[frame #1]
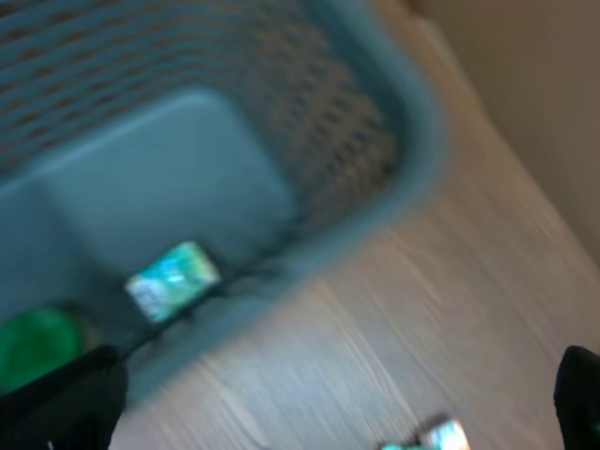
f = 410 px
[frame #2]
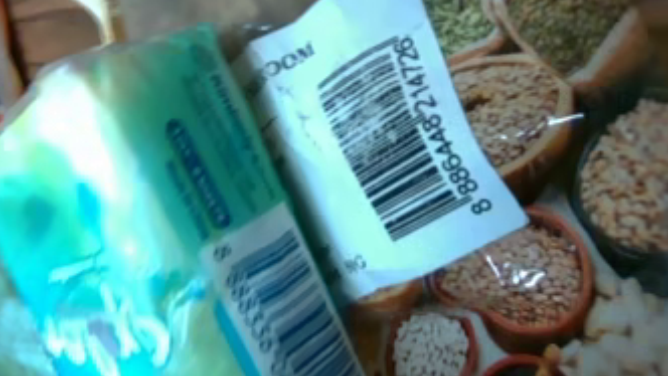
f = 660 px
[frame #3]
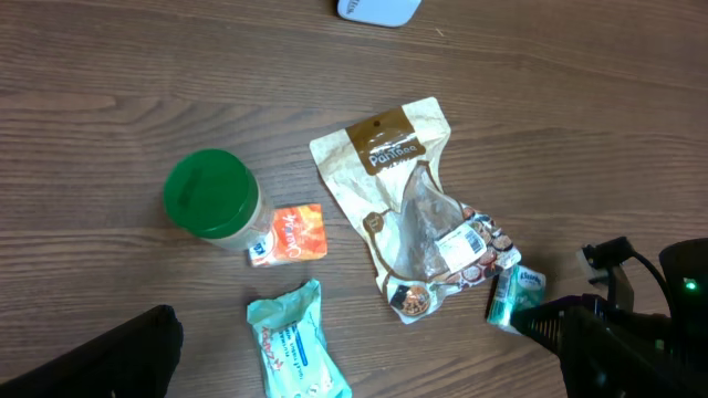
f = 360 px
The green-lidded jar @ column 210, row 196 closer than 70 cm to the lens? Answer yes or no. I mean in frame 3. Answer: yes
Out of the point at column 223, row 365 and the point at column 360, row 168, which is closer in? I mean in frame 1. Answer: point at column 360, row 168
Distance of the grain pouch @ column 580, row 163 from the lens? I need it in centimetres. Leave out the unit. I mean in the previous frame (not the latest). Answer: 7.1
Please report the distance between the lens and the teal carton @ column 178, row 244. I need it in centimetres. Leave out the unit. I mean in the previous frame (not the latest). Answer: 8.2
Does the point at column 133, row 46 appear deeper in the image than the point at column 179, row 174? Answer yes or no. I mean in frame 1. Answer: no
